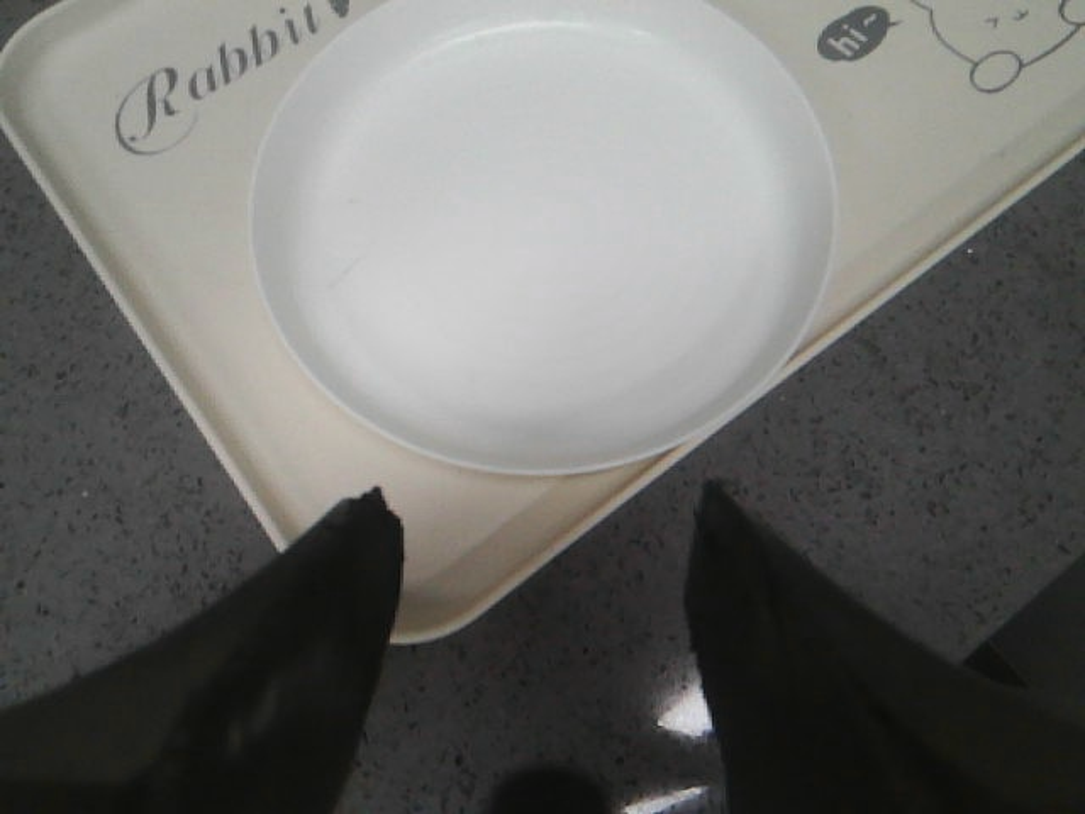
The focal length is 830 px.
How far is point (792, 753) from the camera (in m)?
0.09
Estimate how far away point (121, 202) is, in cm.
28.6
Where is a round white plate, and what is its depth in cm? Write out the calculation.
Position in the image: (545, 219)
Edge pixels: (253, 236), (831, 236)
Size in the image = 831 − 253 = 578 px
Actual size ≈ 18.1 cm
Distance = focal length × actual size / size in the image = 830 × 18.1 / 578 = 26.0 cm
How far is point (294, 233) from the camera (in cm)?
27.2
